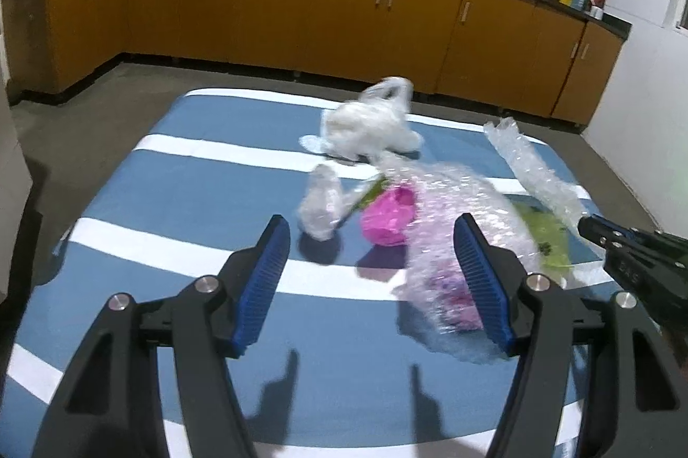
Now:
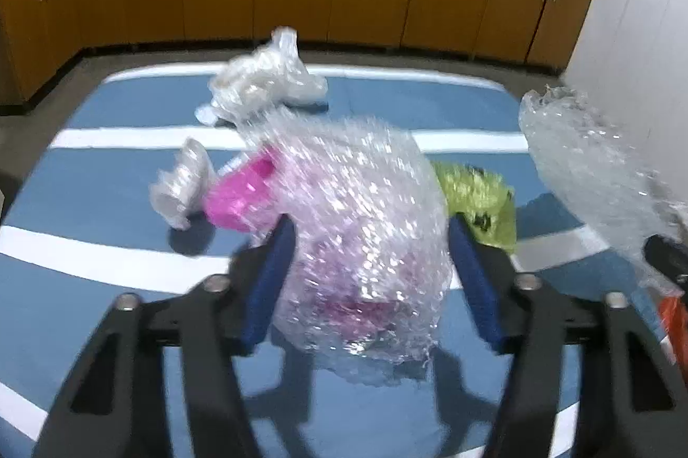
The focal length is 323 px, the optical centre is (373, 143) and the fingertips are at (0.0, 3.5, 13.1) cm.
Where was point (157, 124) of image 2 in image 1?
[259, 144]
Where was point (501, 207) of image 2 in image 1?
[557, 237]
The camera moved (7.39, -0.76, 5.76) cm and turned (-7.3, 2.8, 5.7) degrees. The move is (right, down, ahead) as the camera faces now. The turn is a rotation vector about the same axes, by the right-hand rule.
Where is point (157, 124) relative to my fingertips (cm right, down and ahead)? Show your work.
Same point in image 1: (259, 144)
Lens distortion: too large to triangulate
Depth ≈ 26.0 cm
Right of the camera ≈ -20.9 cm
Down from the camera ≈ -1.8 cm
Offset = (right, down, depth) − fingertips = (-20.9, -1.8, 26.0) − (0.0, 3.5, 13.1) = (-20.9, -5.3, 12.9) cm
Between the fingers? no
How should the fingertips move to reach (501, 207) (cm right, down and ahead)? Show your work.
Same point in image 1: (557, 237)
Lens distortion: too large to triangulate
Depth ≈ 21.5 cm
Right of the camera ≈ 9.1 cm
Down from the camera ≈ 4.6 cm
Offset = (right, down, depth) − fingertips = (9.1, 4.6, 21.5) − (0.0, 3.5, 13.1) = (9.1, 1.1, 8.4) cm
Between the fingers? no
